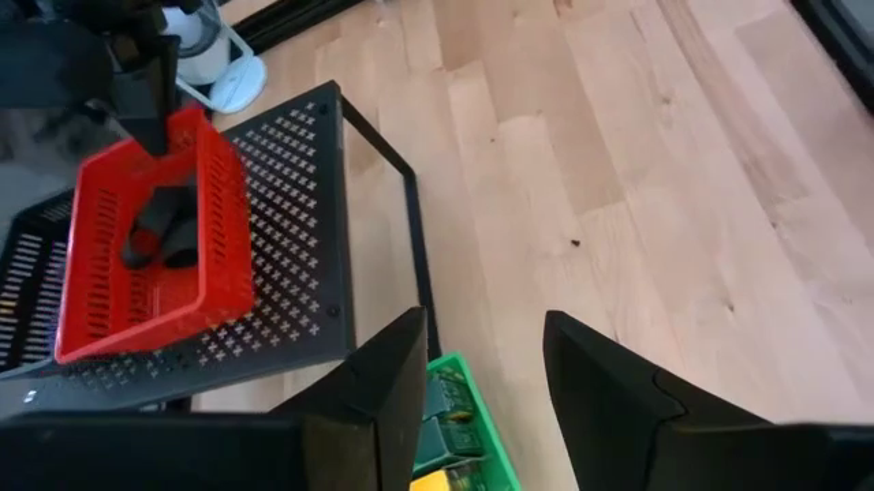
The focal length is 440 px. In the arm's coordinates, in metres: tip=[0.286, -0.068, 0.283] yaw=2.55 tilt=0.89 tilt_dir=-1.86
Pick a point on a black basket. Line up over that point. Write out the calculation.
Black basket: at (34, 250)
Where the gripper would land: (579, 430)
Error right in the image ~ -0.413 m
Error up in the image ~ 0.139 m
Image right, in the arm's axes = (cos(yaw), sin(yaw)) = (cos(2.55), sin(2.55)) = (-0.830, 0.558)
Image up, in the arm's axes = (-sin(yaw), cos(yaw)) = (-0.558, -0.830)
Move = error right * image right + error up * image up = -0.413 * (-0.830, 0.558) + 0.139 * (-0.558, -0.830) = (0.265, -0.346) m
New position = tip + move = (0.286, -0.068) + (0.265, -0.346) = (0.551, -0.414) m
Length of the move = sqrt(0.265**2 + (-0.346)**2) = 0.436 m
Lined up already (within 0.02 m)? 0.436 >= 0.02, so no
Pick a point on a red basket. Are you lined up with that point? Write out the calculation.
Red basket: at (131, 311)
Where the gripper would land: (579, 430)
Error right in the image ~ -0.260 m
Error up in the image ~ 0.064 m
Image right, in the arm's axes = (cos(yaw), sin(yaw)) = (cos(2.55), sin(2.55)) = (-0.830, 0.558)
Image up, in the arm's axes = (-sin(yaw), cos(yaw)) = (-0.558, -0.830)
Move = error right * image right + error up * image up = -0.260 * (-0.830, 0.558) + 0.064 * (-0.558, -0.830) = (0.180, -0.198) m
New position = tip + move = (0.286, -0.068) + (0.180, -0.198) = (0.466, -0.266) m
Length of the move = sqrt(0.180**2 + (-0.198)**2) = 0.268 m
Lined up (within 0.02 m)? 0.268 >= 0.02, so no
